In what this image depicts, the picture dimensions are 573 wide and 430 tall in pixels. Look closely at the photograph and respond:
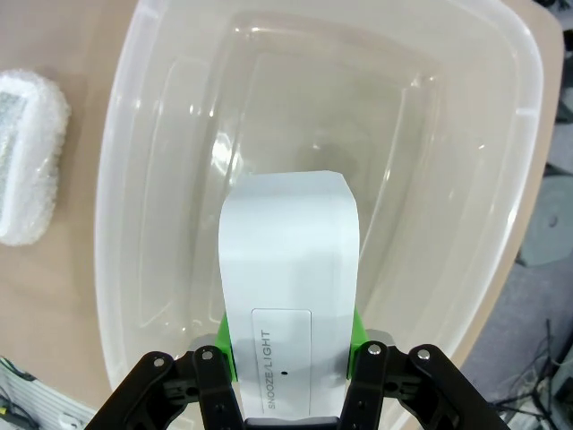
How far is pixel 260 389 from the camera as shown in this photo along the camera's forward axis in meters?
0.132

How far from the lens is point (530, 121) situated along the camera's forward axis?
0.131 meters

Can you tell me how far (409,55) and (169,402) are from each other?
258 millimetres

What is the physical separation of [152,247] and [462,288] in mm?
245

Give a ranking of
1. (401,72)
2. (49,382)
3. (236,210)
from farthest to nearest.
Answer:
1. (49,382)
2. (401,72)
3. (236,210)

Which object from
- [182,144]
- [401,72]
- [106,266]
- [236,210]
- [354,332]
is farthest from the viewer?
[182,144]

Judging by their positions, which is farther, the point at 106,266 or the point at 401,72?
the point at 401,72

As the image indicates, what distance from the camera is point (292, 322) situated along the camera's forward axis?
11.6 cm

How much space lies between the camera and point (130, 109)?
143 mm

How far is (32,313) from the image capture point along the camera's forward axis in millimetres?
315

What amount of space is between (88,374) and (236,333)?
0.358 meters

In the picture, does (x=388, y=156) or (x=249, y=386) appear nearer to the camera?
(x=249, y=386)

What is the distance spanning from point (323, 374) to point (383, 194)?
156mm

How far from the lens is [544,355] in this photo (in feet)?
4.348

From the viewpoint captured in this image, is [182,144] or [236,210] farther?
[182,144]

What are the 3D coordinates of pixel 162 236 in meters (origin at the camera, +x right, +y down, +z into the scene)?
(-0.107, 0.012, 0.268)

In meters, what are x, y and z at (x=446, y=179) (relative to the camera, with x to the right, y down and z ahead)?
(0.126, -0.034, 0.235)

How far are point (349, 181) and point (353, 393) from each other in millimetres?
175

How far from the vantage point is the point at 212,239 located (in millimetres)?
266

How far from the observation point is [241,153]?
0.243 metres

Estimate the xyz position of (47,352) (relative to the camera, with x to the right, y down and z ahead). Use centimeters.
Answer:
(-32.9, 17.8, 33.4)

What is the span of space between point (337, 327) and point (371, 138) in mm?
160

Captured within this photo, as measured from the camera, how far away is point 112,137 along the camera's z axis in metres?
0.141
